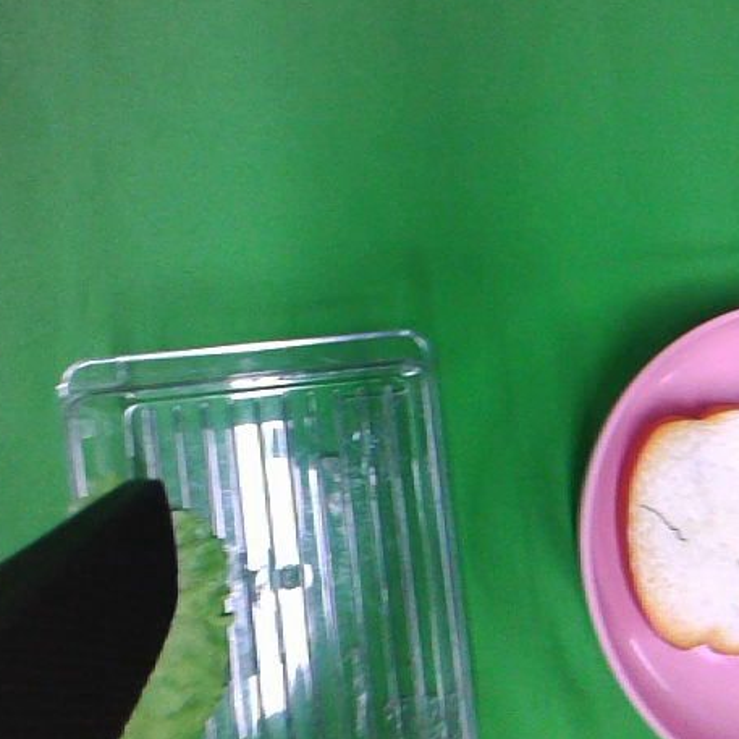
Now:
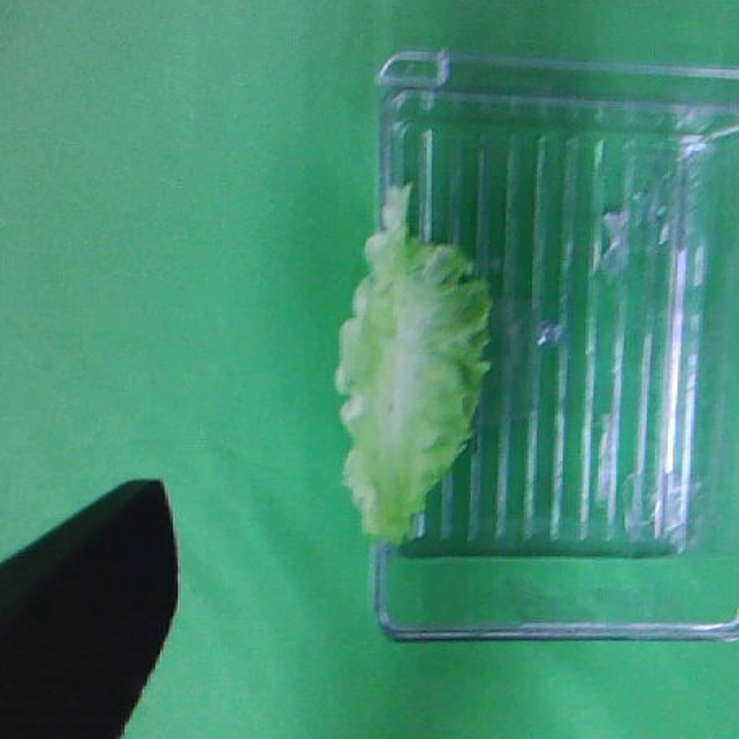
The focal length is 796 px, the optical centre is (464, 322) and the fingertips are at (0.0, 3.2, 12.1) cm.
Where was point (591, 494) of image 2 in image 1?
[351, 731]
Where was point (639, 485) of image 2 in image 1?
[398, 714]
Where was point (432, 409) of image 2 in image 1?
[175, 674]
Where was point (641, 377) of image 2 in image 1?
[381, 604]
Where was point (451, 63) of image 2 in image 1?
[129, 363]
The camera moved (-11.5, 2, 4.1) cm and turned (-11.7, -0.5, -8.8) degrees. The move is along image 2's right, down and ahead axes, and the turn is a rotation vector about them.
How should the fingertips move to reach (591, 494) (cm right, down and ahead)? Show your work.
In image 1: (351, 731)
Lens distortion: small
Corrected for the turn = (351, 731) rotated by (11.7, 0.5, 8.8) degrees = (322, 524)
Disparity in x = 322 - 591 = -269 px
Pixels from centre = 322 - 464 = -142 px
Depth = (focal length × move right - pixels from centre × move ahead) / disparity = (796 × (-11.5) - (-142) × 4.1) / (-269) = (-9154 - (-582.2)) / (-269) = -8571.8 / (-269) = 31.9 cm
Right of the camera = (x - centre x) × depth / focal length = (591 - 464) × 31.9 / 796 = 5.1 cm
Down from the camera = (y - centre y) × depth / focal length = (494 - 322) × 31.9 / 796 = 6.9 cm
Offset = (right, down, depth) - fingertips = (5.1, 6.9, 31.9) - (0.0, 3.2, 12.1) = (5.1, 3.7, 19.8) cm
Between the fingers? no
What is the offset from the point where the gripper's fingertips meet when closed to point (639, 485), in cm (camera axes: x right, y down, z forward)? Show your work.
In image 1: (398, 714)
Lens distortion: small
Corrected for the turn = (398, 714) rotated by (11.7, 0.5, 8.8) degrees = (367, 516)
Disparity in x = 367 - 639 = -272 px
Pixels from centre = 367 - 464 = -97 px
Depth = (focal length × move right - pixels from centre × move ahead) / disparity = (796 × (-11.5) - (-97) × 4.1) / (-272) = (-9154 - (-397.7)) / (-272) = -8756.3 / (-272) = 32.2 cm
Right of the camera = (x - centre x) × depth / focal length = (639 - 464) × 32.2 / 796 = 7.1 cm
Down from the camera = (y - centre y) × depth / focal length = (485 - 322) × 32.2 / 796 = 6.6 cm
Offset = (right, down, depth) - fingertips = (7.1, 6.6, 32.2) - (0.0, 3.2, 12.1) = (7.1, 3.4, 20.1) cm
Between the fingers? no
